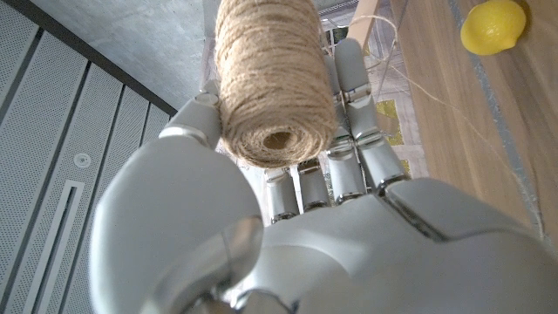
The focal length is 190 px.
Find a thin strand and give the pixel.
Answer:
[436, 96]

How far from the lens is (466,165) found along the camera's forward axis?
0.398 meters

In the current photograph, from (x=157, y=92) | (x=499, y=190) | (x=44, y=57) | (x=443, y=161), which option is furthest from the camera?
(x=157, y=92)

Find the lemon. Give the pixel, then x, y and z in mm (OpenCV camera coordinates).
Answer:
(492,24), at (301, -174, 269)

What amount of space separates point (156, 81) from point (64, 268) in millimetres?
1094

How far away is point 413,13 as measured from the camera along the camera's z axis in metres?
0.567

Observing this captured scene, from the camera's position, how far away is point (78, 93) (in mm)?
1039

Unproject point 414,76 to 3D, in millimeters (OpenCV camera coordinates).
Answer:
(425, -240, 590)

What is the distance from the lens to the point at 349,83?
0.104 m

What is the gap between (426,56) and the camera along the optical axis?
0.514 m

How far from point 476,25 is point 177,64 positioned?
1.358 metres

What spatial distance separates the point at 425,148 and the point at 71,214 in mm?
1528

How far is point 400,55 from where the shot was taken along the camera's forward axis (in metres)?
0.682

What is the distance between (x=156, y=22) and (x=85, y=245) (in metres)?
1.123

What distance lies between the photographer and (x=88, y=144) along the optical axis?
1.059 metres

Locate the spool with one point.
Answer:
(272, 74)

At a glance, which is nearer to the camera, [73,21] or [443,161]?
[443,161]

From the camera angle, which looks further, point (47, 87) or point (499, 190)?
point (47, 87)

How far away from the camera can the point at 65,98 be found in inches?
38.82

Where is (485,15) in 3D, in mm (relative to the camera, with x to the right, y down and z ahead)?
(299, -191, 276)
